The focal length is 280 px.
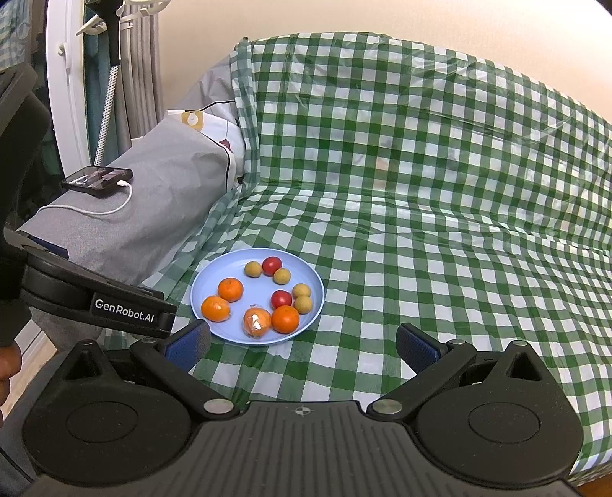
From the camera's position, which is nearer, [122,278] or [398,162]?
[122,278]

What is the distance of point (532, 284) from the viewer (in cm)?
45.2

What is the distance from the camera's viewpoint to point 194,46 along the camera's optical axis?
2.489 ft

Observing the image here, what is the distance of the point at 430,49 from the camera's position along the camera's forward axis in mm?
521

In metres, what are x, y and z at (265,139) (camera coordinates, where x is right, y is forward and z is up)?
(-0.097, 0.678, 0.294)

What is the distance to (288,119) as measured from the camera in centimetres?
65.5

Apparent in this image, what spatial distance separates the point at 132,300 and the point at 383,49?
0.730 metres

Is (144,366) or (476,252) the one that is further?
(476,252)

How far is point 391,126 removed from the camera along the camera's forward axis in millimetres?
618

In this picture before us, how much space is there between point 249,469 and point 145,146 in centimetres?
59.8

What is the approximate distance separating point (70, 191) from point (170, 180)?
0.186 meters

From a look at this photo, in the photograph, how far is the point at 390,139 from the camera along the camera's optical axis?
632mm

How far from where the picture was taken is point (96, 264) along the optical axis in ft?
1.006

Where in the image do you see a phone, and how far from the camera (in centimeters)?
(98,180), 35.8 centimeters

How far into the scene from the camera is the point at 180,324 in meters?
0.365

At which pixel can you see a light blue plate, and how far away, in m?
(199, 294), 0.399 m

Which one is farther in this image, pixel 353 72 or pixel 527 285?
pixel 353 72

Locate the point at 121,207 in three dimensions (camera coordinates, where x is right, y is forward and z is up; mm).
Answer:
(-248, 329, 66)

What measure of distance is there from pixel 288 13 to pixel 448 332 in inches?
36.56
